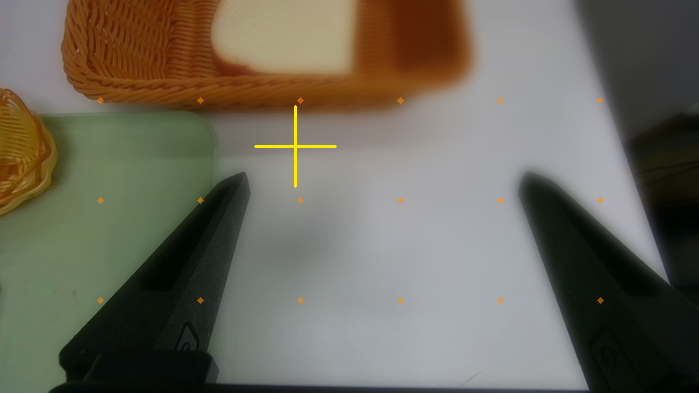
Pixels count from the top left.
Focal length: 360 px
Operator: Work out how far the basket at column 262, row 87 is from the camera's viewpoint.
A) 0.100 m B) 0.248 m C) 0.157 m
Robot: B
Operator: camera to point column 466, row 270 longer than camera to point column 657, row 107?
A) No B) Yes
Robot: A
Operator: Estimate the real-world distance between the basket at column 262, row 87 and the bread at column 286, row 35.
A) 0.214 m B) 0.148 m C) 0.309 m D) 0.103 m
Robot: D
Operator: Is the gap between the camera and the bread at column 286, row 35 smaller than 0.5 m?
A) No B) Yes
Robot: B
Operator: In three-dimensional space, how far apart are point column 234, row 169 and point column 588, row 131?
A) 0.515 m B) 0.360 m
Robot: B
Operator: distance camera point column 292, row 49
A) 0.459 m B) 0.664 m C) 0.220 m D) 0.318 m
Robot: D
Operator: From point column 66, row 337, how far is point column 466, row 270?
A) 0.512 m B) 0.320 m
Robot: B
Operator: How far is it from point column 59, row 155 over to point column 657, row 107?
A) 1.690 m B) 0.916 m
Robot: B
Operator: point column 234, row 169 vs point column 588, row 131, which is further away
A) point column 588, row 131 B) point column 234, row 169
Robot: A
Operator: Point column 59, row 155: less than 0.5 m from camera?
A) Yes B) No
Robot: A
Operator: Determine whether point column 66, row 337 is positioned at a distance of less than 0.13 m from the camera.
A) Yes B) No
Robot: B
